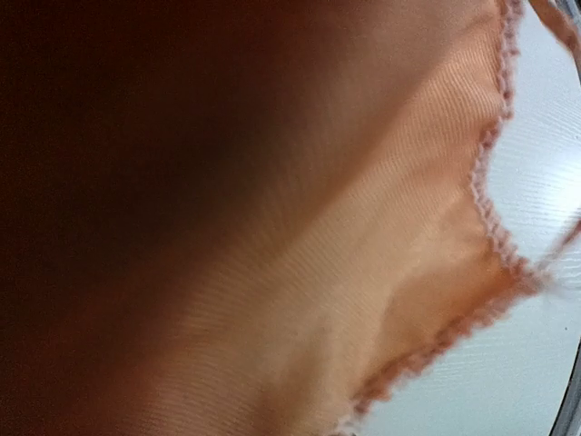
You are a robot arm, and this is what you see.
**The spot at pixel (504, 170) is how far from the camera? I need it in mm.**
158

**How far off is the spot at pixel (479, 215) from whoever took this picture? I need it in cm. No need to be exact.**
15

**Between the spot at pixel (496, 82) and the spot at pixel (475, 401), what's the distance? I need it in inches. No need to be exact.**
8

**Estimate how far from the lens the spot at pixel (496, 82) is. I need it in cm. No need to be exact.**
16

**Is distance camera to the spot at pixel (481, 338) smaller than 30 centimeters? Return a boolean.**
True

